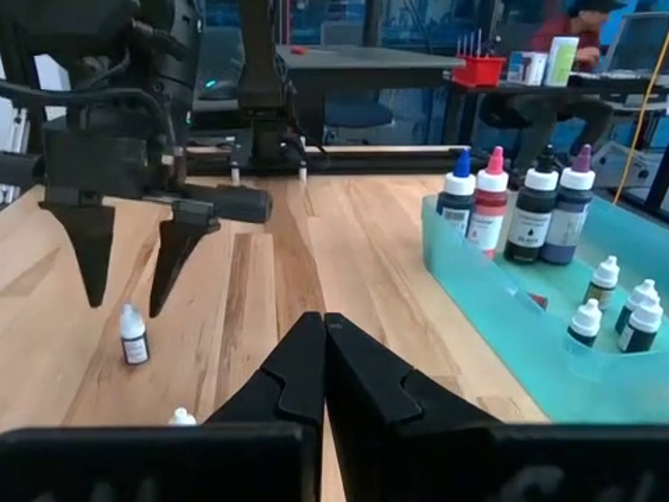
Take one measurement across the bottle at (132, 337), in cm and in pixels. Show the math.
True size ~ 4.7 cm
Opposite edges: (129, 302), (136, 365)
Size in pixels = sqrt((136 - 129)**2 + (365 - 302)**2) = 63 px
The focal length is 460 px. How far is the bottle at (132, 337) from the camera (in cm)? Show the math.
Depth = focal length * true size / size in pixels = 460 * 4.7 / 63 = 34.3 cm
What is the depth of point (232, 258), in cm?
48.4
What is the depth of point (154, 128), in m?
0.27
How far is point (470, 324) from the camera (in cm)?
38.1
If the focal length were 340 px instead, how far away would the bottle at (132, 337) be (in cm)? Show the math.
Depth = focal length * true size / size in pixels = 340 * 4.7 / 63 = 25.4 cm
